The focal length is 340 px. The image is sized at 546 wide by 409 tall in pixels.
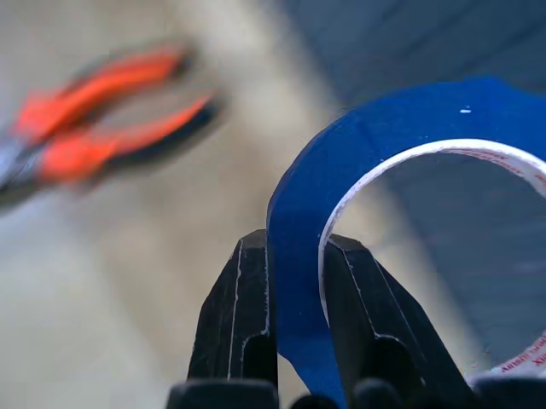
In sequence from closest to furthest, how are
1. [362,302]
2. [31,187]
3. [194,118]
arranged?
[362,302] < [31,187] < [194,118]

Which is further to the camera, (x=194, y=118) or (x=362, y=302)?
(x=194, y=118)

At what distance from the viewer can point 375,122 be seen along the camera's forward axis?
9.7 centimetres

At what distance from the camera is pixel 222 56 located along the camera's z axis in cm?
22.1

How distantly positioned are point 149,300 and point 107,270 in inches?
1.03

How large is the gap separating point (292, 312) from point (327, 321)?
0.011 metres

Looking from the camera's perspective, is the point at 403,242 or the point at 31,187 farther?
the point at 403,242

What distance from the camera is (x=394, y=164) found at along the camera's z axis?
0.097 meters

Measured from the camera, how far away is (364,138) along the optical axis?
0.316 feet

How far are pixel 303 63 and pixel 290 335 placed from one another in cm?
21.1

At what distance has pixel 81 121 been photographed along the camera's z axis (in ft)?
0.557

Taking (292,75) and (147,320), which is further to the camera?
(292,75)

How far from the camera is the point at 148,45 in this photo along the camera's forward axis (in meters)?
0.199

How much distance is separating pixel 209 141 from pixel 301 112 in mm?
76

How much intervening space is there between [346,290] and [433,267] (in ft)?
0.698

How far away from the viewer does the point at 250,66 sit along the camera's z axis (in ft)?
0.753

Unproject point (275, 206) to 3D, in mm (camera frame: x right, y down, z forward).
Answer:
(2, 1, 95)

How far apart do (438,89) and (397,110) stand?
0.046 ft

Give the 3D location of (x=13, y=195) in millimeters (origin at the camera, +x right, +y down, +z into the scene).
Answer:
(-118, -4, 153)

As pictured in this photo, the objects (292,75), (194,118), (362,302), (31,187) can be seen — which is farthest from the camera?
(292,75)

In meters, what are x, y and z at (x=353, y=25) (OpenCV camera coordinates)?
(0.053, -0.112, 0.209)

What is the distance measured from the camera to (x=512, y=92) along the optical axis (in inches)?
3.89

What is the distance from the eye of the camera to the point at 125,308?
0.168m
